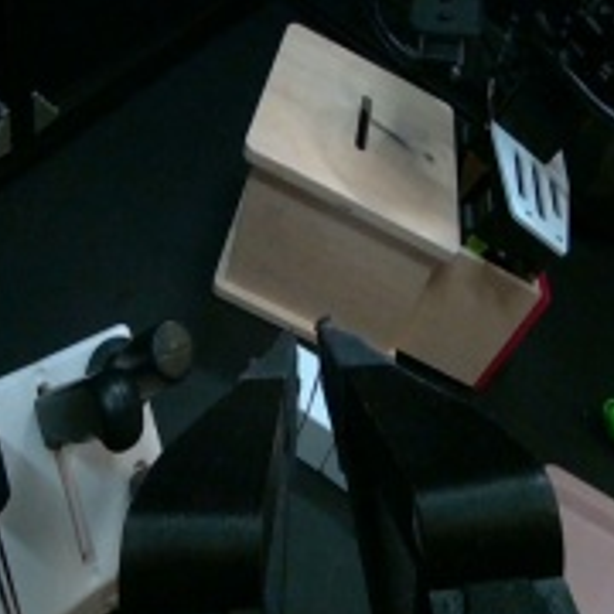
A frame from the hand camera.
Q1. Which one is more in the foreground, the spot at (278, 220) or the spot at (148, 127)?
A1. The spot at (278, 220) is nearer.

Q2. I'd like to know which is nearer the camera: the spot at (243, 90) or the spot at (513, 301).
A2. The spot at (513, 301), it seems.

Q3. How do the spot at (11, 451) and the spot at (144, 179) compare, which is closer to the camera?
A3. The spot at (11, 451), it seems.

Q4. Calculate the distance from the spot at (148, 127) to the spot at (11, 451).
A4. Estimated: 33.6cm.

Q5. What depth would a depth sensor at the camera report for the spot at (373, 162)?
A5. It's about 35.3cm away.

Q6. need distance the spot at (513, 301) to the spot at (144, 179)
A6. Best guess: 29.0cm.

